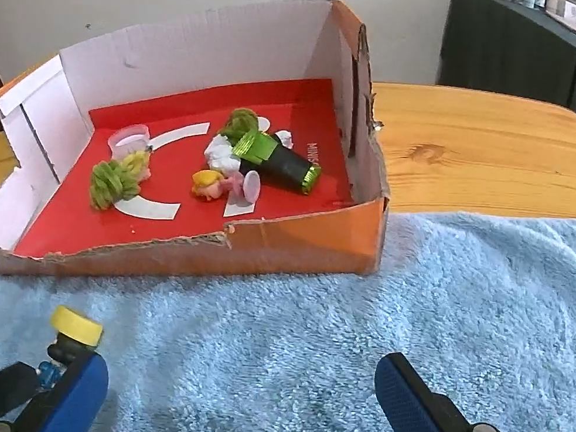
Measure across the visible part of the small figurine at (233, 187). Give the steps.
True size ≈ 4.7 cm
Opposite edges: (192, 186), (260, 188)
Size in the image = √((260 - 192)² + (188 - 186)²) = 68 px
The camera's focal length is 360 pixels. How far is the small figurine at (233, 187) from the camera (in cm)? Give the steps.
Distance from the camera = focal length · true size / size in the image = 360 · 4.7 / 68 = 24.9 cm
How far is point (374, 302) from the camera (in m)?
0.178
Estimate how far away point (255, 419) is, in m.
0.152
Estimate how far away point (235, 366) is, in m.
0.171
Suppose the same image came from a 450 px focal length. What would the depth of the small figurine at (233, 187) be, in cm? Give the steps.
Distance from the camera = focal length · true size / size in the image = 450 · 4.7 / 68 = 31.1 cm
